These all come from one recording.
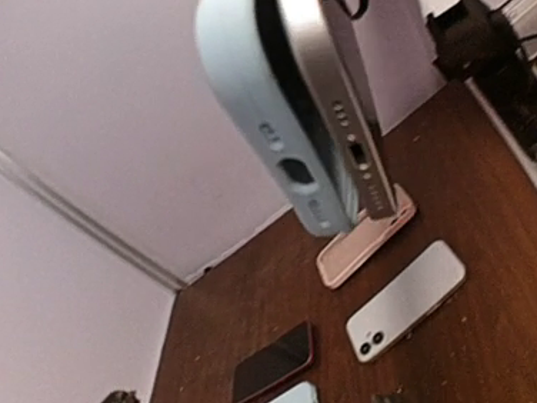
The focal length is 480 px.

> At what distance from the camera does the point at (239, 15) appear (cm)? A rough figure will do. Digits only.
8
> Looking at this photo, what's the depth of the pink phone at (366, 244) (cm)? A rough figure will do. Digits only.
60
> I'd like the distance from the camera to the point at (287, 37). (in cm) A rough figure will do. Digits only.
9
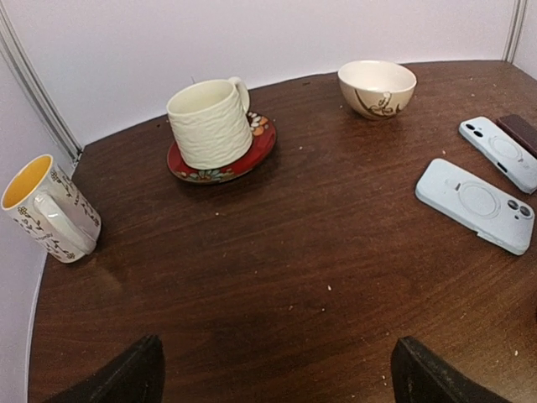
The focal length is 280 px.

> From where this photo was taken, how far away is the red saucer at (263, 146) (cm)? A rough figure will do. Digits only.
36
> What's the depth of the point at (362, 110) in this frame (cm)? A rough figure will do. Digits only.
38
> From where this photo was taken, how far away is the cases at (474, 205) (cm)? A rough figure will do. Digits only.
26
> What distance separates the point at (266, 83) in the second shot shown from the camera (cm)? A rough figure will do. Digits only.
54
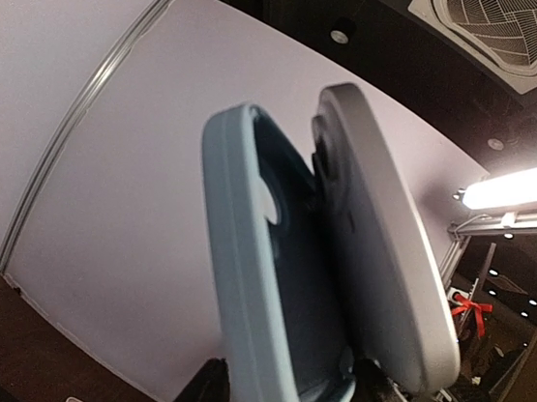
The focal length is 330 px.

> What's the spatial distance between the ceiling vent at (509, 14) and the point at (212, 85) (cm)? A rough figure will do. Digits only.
156
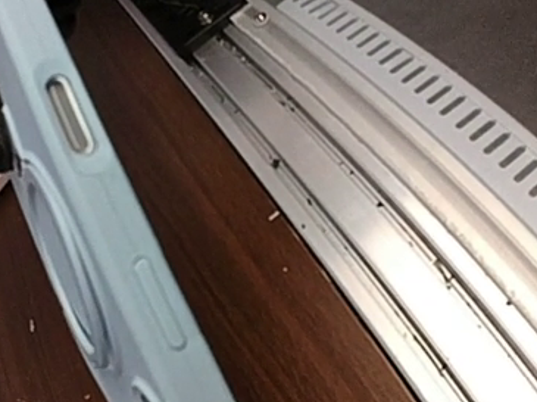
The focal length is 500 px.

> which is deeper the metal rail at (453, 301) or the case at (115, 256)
metal rail
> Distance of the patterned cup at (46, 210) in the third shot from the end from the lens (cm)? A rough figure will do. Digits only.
22
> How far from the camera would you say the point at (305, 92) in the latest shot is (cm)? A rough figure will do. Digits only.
31
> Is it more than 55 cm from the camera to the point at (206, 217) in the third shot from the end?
no
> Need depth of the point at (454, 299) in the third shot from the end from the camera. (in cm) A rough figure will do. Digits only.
22
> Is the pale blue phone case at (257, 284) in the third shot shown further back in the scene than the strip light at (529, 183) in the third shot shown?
no
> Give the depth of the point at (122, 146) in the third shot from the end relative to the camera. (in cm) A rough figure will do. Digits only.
46
